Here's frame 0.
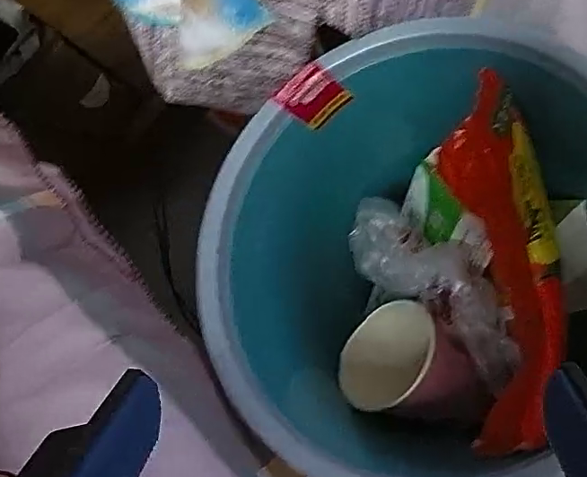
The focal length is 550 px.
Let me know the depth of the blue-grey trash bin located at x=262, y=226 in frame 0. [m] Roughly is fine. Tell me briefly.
It's 0.31 m away.
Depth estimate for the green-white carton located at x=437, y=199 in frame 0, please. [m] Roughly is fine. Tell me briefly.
Roughly 0.34 m from the viewpoint.
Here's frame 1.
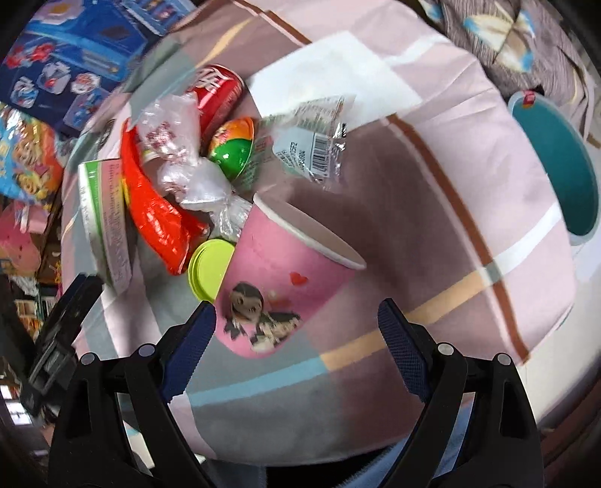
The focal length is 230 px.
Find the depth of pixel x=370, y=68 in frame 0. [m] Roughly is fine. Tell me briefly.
About 0.28 m from the camera.
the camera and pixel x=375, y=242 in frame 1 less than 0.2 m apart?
yes
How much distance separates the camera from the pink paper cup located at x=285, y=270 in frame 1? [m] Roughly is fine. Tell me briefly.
0.10 m.
